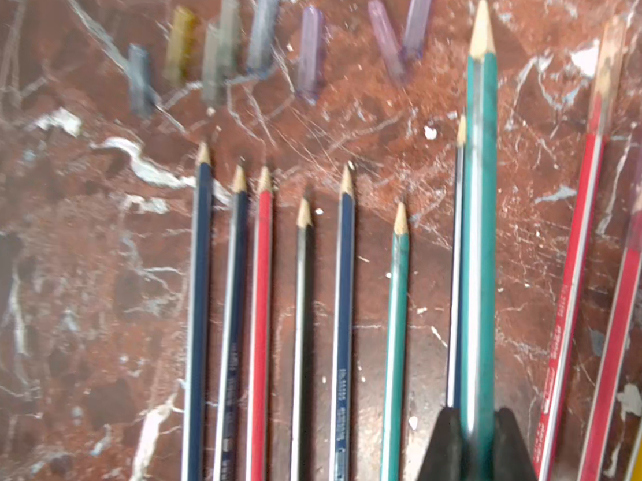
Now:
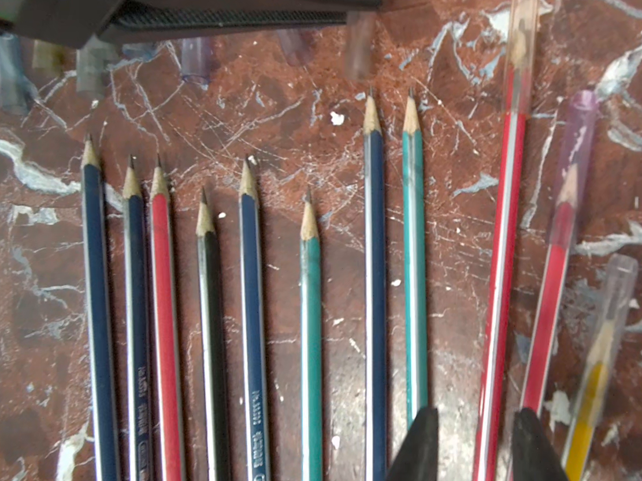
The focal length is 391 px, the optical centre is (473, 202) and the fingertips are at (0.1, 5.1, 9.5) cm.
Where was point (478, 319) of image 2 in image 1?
[554, 314]
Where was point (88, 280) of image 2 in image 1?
[193, 264]
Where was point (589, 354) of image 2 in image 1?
out of view
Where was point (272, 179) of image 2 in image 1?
[367, 182]
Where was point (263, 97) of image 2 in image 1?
[364, 112]
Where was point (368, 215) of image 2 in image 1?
[457, 216]
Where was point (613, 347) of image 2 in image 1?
out of view
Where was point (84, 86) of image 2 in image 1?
[207, 97]
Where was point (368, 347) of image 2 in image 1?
[452, 333]
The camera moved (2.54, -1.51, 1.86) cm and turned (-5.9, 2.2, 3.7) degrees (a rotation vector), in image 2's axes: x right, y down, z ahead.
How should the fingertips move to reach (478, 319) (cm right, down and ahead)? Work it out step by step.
Match in image 1: (554, 314)
Lens distortion: small
With the camera's turn undone = (554, 314) rotated by (5.9, -2.2, -3.7) degrees = (542, 266)
Shift in x = 542 - 478 = 64 px
Pixels from centre = 542 - 473 = 69 px
Depth = (focal length * move right - pixels from centre * move ahead) / shift = (391 * 2.54 - 69 * 1.86) / 64 = (993.14 - 128.34) / 64 = 864.8 / 64 = 13.5 cm
Right of the camera: about 0.2 cm
Down from the camera: about 3.7 cm
Offset = (right, down, depth) - fingertips = (0.2, 3.7, 13.5) - (0.1, 5.1, 9.5) = (0.1, -1.4, 4.0) cm
If I closed now, would that point be between the fingertips? no
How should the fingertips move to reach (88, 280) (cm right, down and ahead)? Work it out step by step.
Match in image 1: (193, 264)
Lens distortion: small
With the camera's turn undone = (193, 264) rotated by (5.9, -2.2, -3.7) degrees = (177, 243)
Shift in x = 177 - 88 = 89 px
Pixels from centre = 177 - 473 = -296 px
Depth = (focal length * move right - pixels from centre * move ahead) / shift = (391 * 2.54 - (-296) * 1.86) / 89 = (993.14 - (-550.56)) / 89 = 1543.7 / 89 = 17.3 cm
Right of the camera: about -17.1 cm
Down from the camera: about 3.2 cm
Offset = (right, down, depth) - fingertips = (-17.1, 3.2, 17.3) - (0.1, 5.1, 9.5) = (-17.2, -1.9, 7.8) cm
If I closed now, would that point be between the fingertips? no
